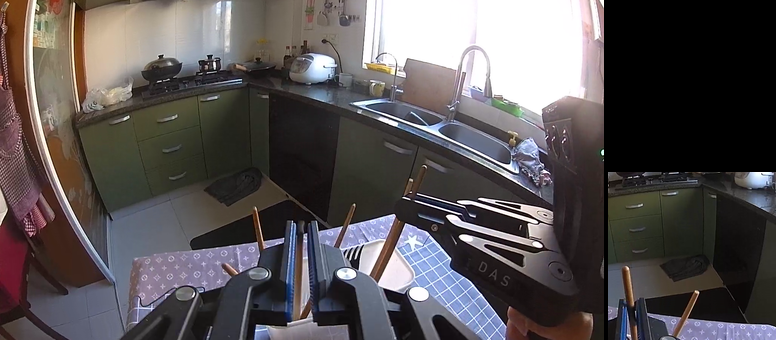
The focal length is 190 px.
Q1. Tell me if point x=720, y=212 is beyond 6.4 feet from the camera.
(A) No
(B) Yes
A1. A

Q2. From the camera, how far is point x=630, y=214?
(A) 2.5 feet
(B) 5.1 feet
(C) 1.7 feet
(D) 3.5 feet
A2. B

Q3. What's the range from the camera to point x=646, y=235?
(A) 5.5 feet
(B) 3.6 feet
A3. A

Q4. Could you figure out which of point x=672, y=228 and point x=761, y=296 is farther away?
(A) point x=761, y=296
(B) point x=672, y=228
A4. B

Q5. please estimate depth for point x=659, y=199
(A) 34.4 feet
(B) 18.2 feet
(C) 9.7 feet
(D) 5.1 feet
A5. D

Q6. What depth would a depth sensor at the camera report for point x=719, y=259?
(A) 5.3 feet
(B) 10.5 feet
(C) 1.3 feet
(D) 2.6 feet
A6. A

Q7. Measure how far point x=761, y=296 and point x=659, y=199 are from each other.
(A) 3.7 feet
(B) 0.8 feet
(C) 0.4 feet
(D) 1.7 feet
A7. A

